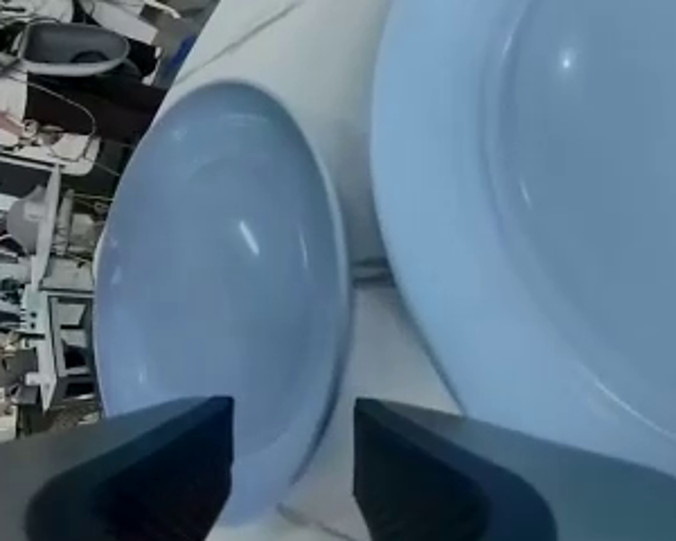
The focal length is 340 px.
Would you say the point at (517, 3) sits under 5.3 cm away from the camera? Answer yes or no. no
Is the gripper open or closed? It's open
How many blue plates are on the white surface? Two
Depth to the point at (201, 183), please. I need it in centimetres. 21.3 cm
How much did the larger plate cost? I can't tell its price from the photo.
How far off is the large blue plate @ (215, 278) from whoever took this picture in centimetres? 20.8 cm
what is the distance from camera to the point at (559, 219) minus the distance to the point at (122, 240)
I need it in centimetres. -14.5 cm
